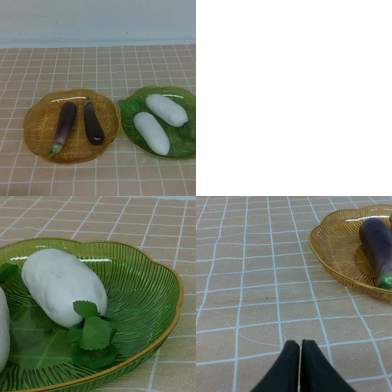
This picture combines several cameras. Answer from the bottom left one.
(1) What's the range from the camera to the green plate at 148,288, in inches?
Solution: around 17.2 inches
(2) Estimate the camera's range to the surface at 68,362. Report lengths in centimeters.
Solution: around 37.3 centimeters
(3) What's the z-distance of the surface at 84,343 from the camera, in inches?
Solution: around 13.6 inches
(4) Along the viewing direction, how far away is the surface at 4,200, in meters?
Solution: around 0.780 meters
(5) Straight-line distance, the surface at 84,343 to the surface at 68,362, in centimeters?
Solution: around 3.7 centimeters
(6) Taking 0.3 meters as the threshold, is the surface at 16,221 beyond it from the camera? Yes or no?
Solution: yes
